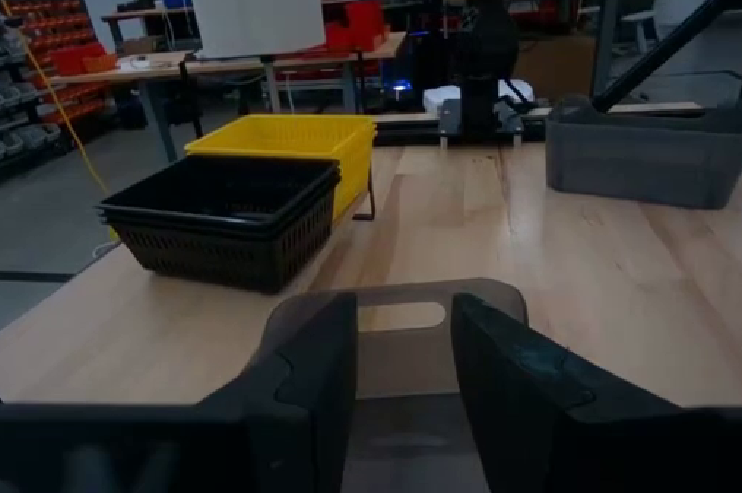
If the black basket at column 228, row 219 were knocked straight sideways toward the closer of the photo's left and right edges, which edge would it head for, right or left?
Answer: left
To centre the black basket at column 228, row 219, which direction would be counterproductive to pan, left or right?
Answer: right
